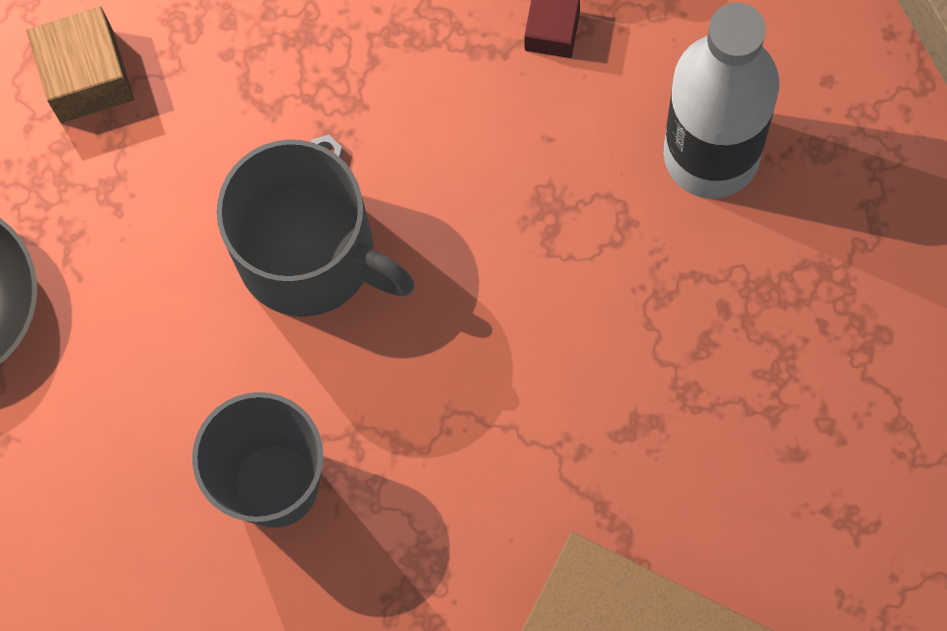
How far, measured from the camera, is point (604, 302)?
1.63m

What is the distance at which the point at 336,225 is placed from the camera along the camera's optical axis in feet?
5.39

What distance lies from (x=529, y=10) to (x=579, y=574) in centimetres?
35.1

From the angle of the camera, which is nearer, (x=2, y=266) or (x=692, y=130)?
(x=692, y=130)

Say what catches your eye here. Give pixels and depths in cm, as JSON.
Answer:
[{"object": "mug", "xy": [301, 230], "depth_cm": 164.4}, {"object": "block", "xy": [551, 27], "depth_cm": 164.2}]

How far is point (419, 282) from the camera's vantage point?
163.9cm

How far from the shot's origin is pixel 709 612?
154.8 cm

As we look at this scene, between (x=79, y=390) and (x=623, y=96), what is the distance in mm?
381

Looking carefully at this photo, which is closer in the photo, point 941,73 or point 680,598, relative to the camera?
point 680,598

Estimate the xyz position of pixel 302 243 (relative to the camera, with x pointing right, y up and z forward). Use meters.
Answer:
(-0.105, 0.044, 1.642)

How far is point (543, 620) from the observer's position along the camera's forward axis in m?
1.55

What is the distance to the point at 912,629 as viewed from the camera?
158.3 cm

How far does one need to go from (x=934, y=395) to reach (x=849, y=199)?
5.18 inches

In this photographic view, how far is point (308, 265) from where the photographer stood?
5.377ft

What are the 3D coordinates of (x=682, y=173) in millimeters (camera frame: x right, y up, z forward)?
(126, 86, 1619)

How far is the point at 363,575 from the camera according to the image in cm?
160.0

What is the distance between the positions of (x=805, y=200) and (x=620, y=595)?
0.28 m
